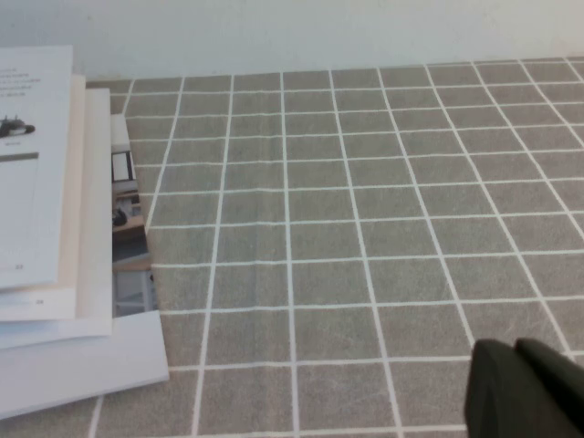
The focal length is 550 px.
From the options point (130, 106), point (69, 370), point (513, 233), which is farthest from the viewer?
point (130, 106)

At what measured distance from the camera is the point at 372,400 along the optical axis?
0.285 metres

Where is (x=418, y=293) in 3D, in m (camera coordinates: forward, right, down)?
(0.341, 0.079, 0.038)

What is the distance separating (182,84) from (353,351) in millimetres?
358

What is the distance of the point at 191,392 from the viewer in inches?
11.30

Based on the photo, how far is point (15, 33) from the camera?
21.00 inches

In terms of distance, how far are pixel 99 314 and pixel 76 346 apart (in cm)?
2.1

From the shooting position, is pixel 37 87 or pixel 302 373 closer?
pixel 302 373

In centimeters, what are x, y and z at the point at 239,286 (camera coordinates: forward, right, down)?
(34.5, -3.2, 3.4)

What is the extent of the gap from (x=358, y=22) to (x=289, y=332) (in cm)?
36.1

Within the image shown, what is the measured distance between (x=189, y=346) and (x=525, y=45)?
1.594 ft

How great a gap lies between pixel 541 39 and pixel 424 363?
43.6 centimetres

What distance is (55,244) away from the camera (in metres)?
0.276

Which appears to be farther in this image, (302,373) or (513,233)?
(513,233)

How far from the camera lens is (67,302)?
0.288 meters

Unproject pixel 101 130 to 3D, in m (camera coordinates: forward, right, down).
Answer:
(0.412, -0.139, -0.075)

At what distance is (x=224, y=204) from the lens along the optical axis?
1.344 ft

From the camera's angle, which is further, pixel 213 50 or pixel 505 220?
pixel 213 50

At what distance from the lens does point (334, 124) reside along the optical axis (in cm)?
49.7

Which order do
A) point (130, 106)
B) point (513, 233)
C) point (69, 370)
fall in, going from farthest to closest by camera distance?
point (130, 106)
point (513, 233)
point (69, 370)

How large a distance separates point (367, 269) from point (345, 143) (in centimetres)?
15.4

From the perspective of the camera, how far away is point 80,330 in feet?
0.932

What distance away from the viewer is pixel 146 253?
361 millimetres
